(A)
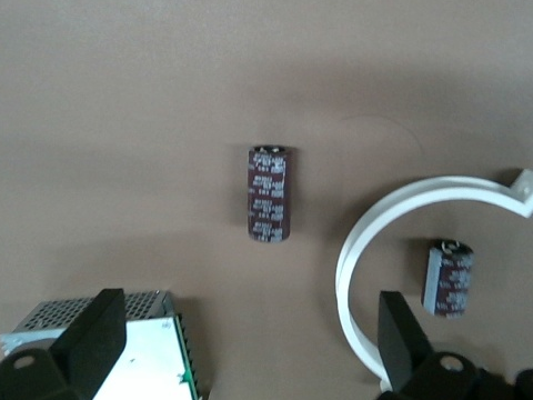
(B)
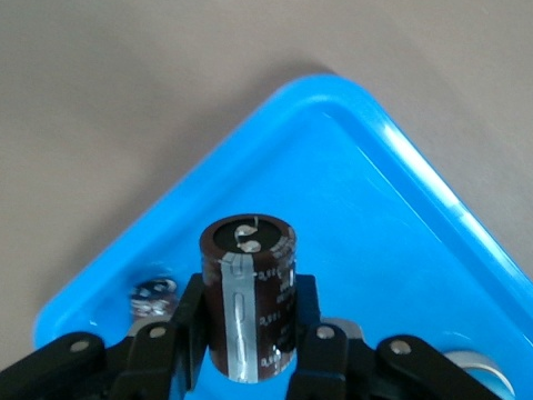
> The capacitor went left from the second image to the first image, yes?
no
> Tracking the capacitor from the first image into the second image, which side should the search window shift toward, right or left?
left
